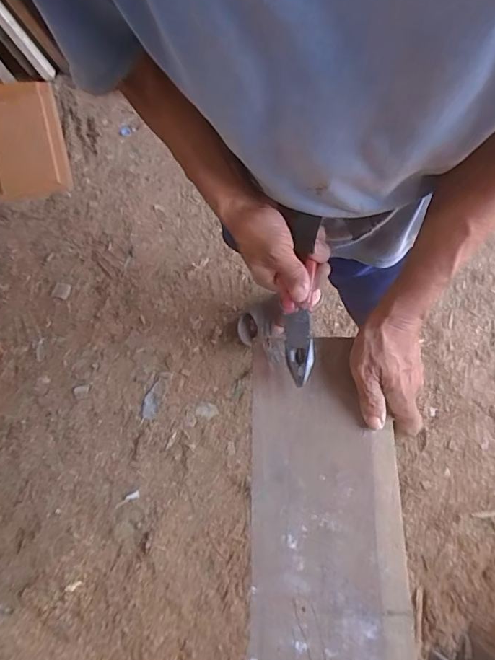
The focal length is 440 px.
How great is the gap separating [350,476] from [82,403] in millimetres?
1011

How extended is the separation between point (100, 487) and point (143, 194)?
2.951 ft

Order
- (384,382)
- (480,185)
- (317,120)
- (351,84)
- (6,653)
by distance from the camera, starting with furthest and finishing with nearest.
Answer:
(6,653) → (384,382) → (480,185) → (317,120) → (351,84)

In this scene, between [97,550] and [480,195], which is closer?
[480,195]

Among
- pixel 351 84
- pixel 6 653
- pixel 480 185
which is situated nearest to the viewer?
pixel 351 84

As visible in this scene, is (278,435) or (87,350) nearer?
(278,435)

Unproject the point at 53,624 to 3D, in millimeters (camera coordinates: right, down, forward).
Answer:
(-452, 678, 1154)

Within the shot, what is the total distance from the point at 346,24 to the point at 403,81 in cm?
5.2

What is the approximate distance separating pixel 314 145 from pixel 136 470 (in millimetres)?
1098

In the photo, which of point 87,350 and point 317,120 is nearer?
point 317,120

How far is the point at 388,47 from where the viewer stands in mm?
230

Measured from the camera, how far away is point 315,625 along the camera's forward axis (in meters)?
0.435

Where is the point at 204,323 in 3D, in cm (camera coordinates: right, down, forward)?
(-12.8, -2.9, 134.8)

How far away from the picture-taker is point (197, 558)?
1.189m

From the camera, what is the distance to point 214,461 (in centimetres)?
124.6

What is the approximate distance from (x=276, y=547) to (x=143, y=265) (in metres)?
1.104

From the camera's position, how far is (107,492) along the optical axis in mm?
1228

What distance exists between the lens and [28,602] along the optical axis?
1.167m

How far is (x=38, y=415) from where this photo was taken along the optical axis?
1.294 meters

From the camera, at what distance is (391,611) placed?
17.28 inches

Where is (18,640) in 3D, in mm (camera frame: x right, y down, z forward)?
(-529, 706, 1148)

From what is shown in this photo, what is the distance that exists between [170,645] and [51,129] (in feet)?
5.105

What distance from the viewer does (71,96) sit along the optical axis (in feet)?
5.257
